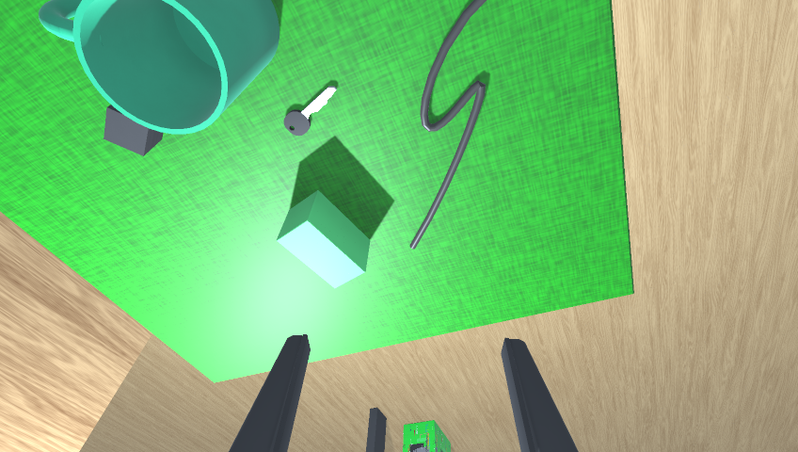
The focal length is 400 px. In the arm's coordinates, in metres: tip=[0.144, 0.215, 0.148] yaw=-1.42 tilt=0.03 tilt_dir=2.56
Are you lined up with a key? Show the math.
Key: at (303, 116)
Going straight down, the gripper lands at: (413, 93)
Gap right in the picture ≈ -0.082 m
Gap up in the picture ≈ -0.017 m
Picture right, in the arm's axes = (cos(yaw), sin(yaw)) = (cos(-1.42), sin(-1.42)) = (0.150, -0.989)
Picture up, in the arm's axes = (-sin(yaw), cos(yaw)) = (0.989, 0.150)
Move = gap right × picture right + gap up × picture up = -0.082 × (0.150, -0.989) + (-0.017) × (0.989, 0.150) = (-0.029, 0.079) m
Goal = tip + move = (0.144, 0.215) + (-0.029, 0.079) = (0.115, 0.294) m
Distance to move = √((-0.029)² + 0.079²) = 0.084 m
Lined up (within 0.02 m)? 0.084 ≥ 0.02, so no
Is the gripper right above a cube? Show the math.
Cube: at (129, 133)
Going straight down, the gripper lands at: (413, 93)
Gap right in the picture ≈ -0.206 m
Gap up in the picture ≈ -0.021 m
Picture right, in the arm's axes = (cos(yaw), sin(yaw)) = (cos(-1.42), sin(-1.42)) = (0.150, -0.989)
Picture up, in the arm's axes = (-sin(yaw), cos(yaw)) = (0.989, 0.150)
Move = gap right × picture right + gap up × picture up = -0.206 × (0.150, -0.989) + (-0.021) × (0.989, 0.150) = (-0.052, 0.201) m
Goal = tip + move = (0.144, 0.215) + (-0.052, 0.201) = (0.092, 0.416) m
Distance to move = √((-0.052)² + 0.201²) = 0.208 m
Lined up (within 0.02 m)? 0.208 ≥ 0.02, so no
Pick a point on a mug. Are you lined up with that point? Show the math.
Mug: at (168, 54)
Going straight down, the gripper lands at: (413, 93)
Gap right in the picture ≈ -0.156 m
Gap up in the picture ≈ 0.034 m
Picture right, in the arm's axes = (cos(yaw), sin(yaw)) = (cos(-1.42), sin(-1.42)) = (0.150, -0.989)
Picture up, in the arm's axes = (-sin(yaw), cos(yaw)) = (0.989, 0.150)
Move = gap right × picture right + gap up × picture up = -0.156 × (0.150, -0.989) + 0.034 × (0.989, 0.150) = (0.010, 0.159) m
Goal = tip + move = (0.144, 0.215) + (0.010, 0.159) = (0.154, 0.374) m
Distance to move = √(0.010² + 0.159²) = 0.159 m
Lined up (within 0.02 m)? 0.159 ≥ 0.02, so no
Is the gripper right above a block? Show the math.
Block: at (325, 240)
Going straight down, the gripper lands at: (413, 93)
Gap right in the picture ≈ -0.070 m
Gap up in the picture ≈ -0.107 m
Picture right, in the arm's axes = (cos(yaw), sin(yaw)) = (cos(-1.42), sin(-1.42)) = (0.150, -0.989)
Picture up, in the arm's axes = (-sin(yaw), cos(yaw)) = (0.989, 0.150)
Move = gap right × picture right + gap up × picture up = -0.070 × (0.150, -0.989) + (-0.107) × (0.989, 0.150) = (-0.116, 0.053) m
Goal = tip + move = (0.144, 0.215) + (-0.116, 0.053) = (0.028, 0.268) m
Distance to move = √((-0.116)² + 0.053²) = 0.128 m
Lined up (within 0.02 m)? 0.128 ≥ 0.02, so no
